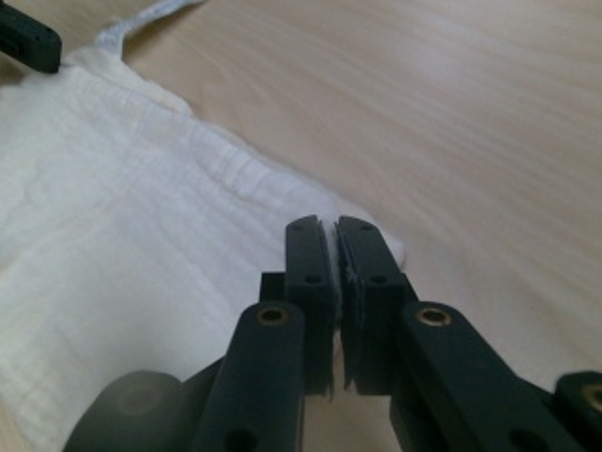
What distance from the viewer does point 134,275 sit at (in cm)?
17.2

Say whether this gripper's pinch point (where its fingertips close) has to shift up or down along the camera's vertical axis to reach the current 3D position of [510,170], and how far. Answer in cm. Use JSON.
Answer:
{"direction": "up", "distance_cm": 2.9}

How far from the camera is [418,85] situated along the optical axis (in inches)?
7.97

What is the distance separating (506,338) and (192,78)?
0.707 ft

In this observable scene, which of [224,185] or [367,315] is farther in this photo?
[224,185]

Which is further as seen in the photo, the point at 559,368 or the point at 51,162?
the point at 51,162

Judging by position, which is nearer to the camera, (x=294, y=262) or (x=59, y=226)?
(x=294, y=262)

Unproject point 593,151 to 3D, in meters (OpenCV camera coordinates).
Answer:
(0.115, -0.029, 0.162)

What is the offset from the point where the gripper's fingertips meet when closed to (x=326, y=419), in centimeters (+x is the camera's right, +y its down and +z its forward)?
(0.1, 5.4, 1.6)

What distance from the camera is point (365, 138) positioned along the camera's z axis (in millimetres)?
190

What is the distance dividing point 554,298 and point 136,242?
164 mm

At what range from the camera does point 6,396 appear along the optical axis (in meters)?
0.151

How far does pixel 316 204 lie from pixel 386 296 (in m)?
0.097

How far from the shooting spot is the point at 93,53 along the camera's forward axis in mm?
281

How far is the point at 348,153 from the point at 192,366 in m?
0.111

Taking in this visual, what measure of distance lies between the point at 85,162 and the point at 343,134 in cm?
13.9

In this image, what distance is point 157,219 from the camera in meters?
0.186

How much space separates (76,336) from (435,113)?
18.3 centimetres

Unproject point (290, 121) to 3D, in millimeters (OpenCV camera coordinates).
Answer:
(-5, -53, 207)

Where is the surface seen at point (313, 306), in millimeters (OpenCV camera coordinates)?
(2, 15, 77)

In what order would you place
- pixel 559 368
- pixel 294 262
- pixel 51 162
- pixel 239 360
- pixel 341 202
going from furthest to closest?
pixel 51 162 → pixel 341 202 → pixel 559 368 → pixel 294 262 → pixel 239 360

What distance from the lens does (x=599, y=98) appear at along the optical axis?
0.175m

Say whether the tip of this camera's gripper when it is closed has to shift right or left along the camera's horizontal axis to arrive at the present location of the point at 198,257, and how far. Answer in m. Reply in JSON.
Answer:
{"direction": "left", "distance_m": 0.049}

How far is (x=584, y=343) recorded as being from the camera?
0.412ft

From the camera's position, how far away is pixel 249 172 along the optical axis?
0.618 ft

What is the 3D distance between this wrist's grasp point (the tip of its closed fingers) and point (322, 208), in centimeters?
5.9

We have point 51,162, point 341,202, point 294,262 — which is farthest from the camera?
point 51,162
